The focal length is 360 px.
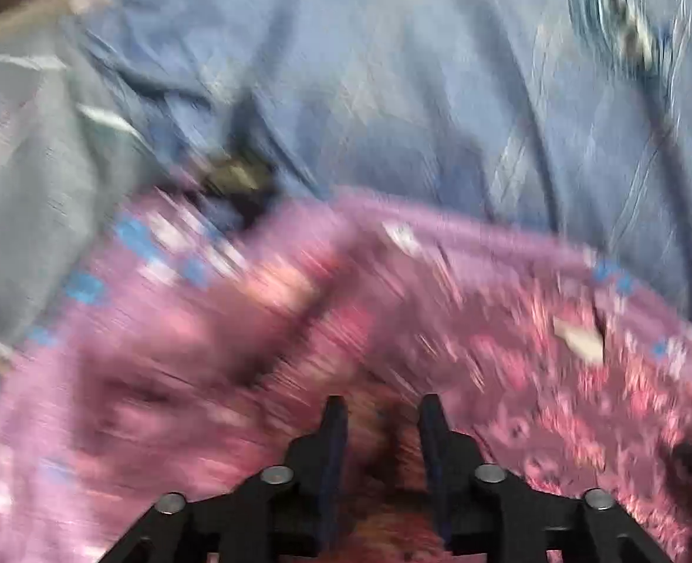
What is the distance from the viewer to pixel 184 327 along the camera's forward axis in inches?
8.03

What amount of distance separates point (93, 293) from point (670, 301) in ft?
1.85

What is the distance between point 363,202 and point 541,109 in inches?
7.14

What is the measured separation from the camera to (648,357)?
295mm

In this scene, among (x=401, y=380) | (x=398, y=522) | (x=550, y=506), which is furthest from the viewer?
(x=401, y=380)

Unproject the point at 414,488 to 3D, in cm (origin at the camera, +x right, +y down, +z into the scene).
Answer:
(3.1, 9.9, 15.5)

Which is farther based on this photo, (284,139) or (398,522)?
(284,139)

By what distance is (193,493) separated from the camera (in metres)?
0.14

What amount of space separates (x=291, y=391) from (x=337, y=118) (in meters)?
0.22

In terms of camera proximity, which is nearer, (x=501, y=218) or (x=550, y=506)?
(x=550, y=506)

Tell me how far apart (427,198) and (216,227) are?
0.18m

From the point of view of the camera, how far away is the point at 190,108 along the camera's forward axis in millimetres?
273

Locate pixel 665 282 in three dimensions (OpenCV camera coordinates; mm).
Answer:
(369, -7, 306)

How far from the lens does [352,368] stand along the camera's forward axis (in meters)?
0.20

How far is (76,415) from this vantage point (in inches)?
5.66

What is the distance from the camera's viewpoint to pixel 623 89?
0.23 m

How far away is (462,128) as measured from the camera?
0.28 metres
